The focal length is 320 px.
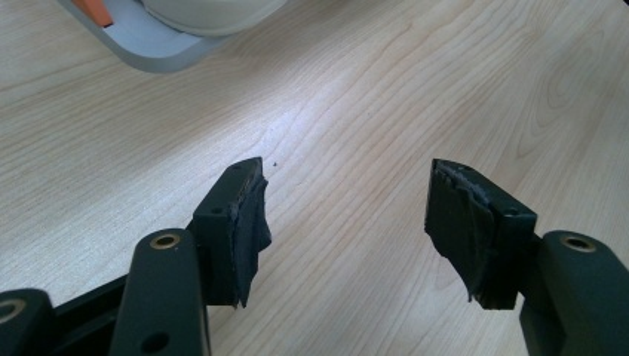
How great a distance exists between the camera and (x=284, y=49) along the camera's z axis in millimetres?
202

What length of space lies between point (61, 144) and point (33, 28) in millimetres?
65

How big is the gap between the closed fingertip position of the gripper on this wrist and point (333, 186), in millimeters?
68

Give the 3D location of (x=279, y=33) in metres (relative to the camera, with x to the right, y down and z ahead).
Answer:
(-0.022, -0.093, 0.205)

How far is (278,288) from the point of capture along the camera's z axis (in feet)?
0.498

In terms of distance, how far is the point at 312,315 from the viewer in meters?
0.153

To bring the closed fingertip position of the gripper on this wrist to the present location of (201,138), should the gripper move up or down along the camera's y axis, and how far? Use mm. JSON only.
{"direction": "up", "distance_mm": 22}

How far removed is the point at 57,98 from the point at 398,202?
0.182 m

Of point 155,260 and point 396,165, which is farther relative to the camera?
point 396,165

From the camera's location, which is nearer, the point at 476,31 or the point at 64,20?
the point at 64,20

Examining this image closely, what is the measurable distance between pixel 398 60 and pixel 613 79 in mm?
261

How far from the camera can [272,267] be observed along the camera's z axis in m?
0.154

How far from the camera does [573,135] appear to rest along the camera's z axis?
0.886 feet

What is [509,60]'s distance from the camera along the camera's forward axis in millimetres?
278

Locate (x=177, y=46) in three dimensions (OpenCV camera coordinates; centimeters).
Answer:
(-7.2, -6.9, 16.7)

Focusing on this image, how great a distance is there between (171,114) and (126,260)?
0.240ft

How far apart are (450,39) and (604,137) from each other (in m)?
0.168

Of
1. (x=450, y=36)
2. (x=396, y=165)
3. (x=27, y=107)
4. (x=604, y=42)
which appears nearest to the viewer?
(x=27, y=107)

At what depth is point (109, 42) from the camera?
0.161 metres

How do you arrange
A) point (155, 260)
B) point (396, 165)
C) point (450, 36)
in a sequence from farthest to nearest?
1. point (450, 36)
2. point (396, 165)
3. point (155, 260)

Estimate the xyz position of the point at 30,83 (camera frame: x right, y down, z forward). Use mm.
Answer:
(-132, -44, 148)

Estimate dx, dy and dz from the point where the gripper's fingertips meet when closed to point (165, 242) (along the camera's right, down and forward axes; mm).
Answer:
(-44, 13, -39)

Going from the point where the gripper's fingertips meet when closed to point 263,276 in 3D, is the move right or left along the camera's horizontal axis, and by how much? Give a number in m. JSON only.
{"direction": "left", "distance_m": 0.034}

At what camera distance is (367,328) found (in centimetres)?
15.9

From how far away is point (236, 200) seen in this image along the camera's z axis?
0.080m

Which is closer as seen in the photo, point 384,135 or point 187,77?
point 187,77

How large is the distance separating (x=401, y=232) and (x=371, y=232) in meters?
0.019
